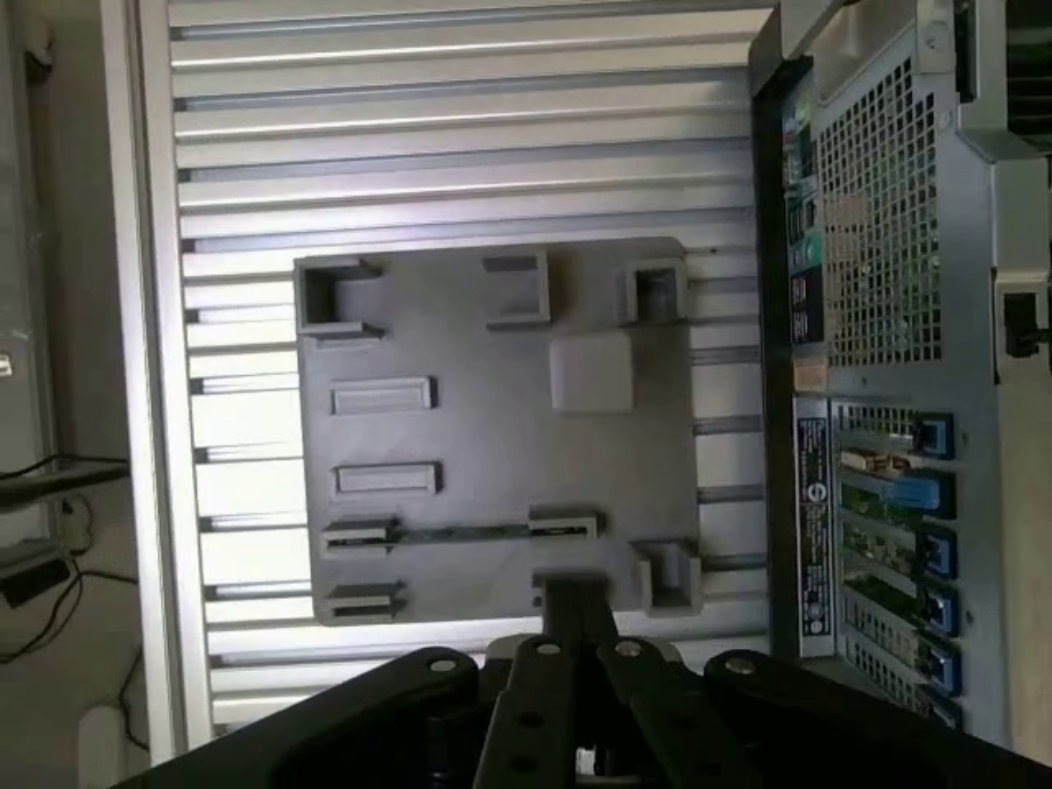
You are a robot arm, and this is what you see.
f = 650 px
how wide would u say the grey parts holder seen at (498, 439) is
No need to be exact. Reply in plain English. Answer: Best guess: 22 cm.
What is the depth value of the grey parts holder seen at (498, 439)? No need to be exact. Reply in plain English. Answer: Looks like 36 cm.
